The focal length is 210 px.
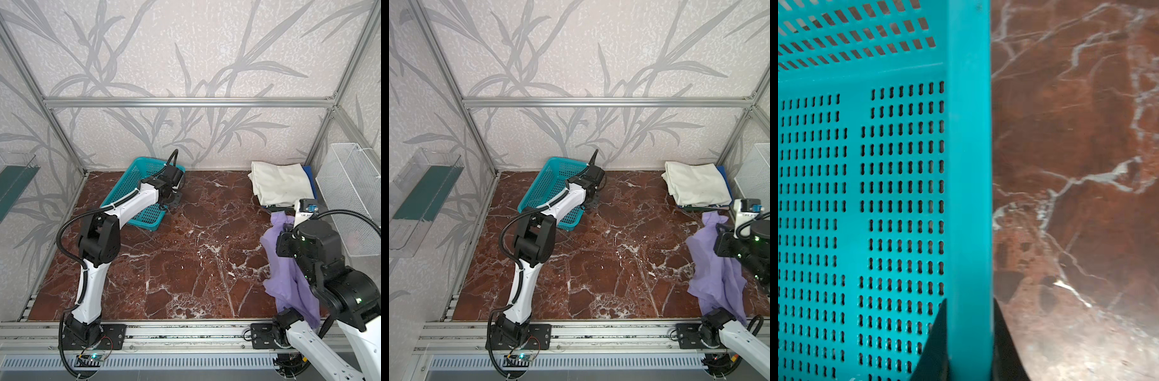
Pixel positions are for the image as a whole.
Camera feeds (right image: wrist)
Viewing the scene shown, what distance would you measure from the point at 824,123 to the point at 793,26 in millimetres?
65

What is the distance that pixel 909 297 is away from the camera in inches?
6.20

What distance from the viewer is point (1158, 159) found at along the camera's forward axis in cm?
14.2

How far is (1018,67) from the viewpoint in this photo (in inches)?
6.42

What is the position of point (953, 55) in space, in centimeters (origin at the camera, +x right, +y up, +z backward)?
(-0.4, 3.8, -6.4)

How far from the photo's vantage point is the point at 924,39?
0.485ft

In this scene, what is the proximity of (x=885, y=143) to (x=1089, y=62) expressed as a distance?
0.164 metres

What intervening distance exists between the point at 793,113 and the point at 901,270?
164 millimetres

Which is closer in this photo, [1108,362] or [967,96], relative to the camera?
[967,96]

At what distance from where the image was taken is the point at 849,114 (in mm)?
179

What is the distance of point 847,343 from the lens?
0.167 metres

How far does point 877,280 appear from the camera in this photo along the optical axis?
16.8 centimetres

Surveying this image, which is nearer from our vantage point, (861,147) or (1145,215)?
(1145,215)

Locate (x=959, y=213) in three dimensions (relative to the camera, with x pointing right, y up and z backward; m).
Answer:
(-0.003, -0.006, -0.062)

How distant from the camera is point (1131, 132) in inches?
5.75

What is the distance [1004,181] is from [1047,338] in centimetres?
11.0

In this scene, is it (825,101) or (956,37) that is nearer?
(956,37)
